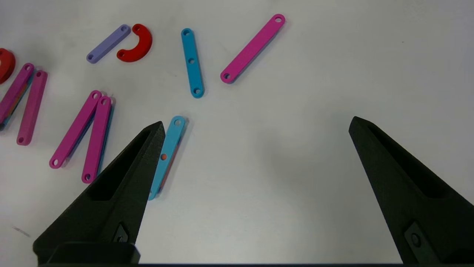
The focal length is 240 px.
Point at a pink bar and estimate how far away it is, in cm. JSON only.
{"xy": [33, 103], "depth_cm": 38.4}
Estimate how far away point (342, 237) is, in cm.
27.7
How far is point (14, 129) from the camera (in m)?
0.386
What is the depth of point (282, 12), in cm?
36.5
